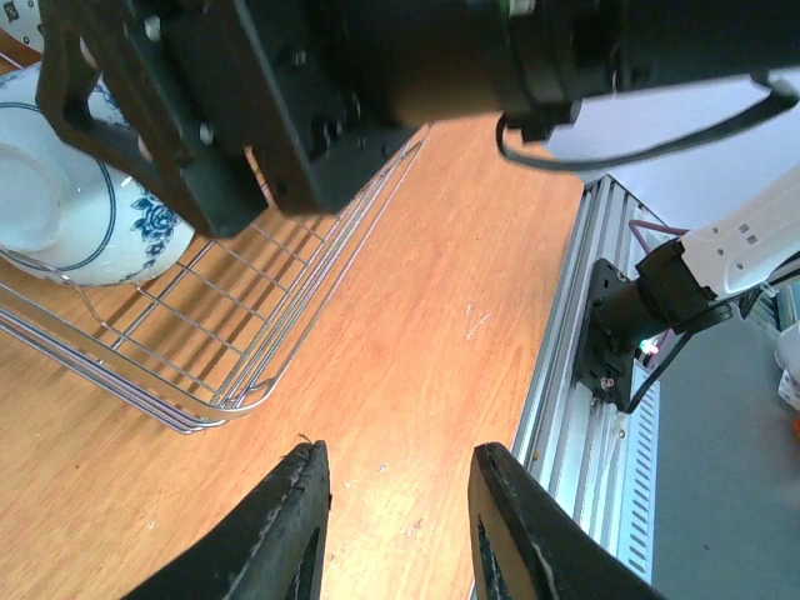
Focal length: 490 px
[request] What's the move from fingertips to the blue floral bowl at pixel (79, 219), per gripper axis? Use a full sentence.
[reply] Expressed in the hand's own frame, the displacement to the blue floral bowl is 14.4 cm left, 0.9 cm up and 13.6 cm forward.
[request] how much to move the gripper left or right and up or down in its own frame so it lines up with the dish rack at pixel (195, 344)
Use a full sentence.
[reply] The alignment correction needed for the dish rack at pixel (195, 344) in the gripper's frame is 13.6 cm left and 9.7 cm down.
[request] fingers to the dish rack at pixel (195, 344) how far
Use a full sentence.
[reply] The straight-line distance between the gripper tips and the dish rack is 26.3 cm.
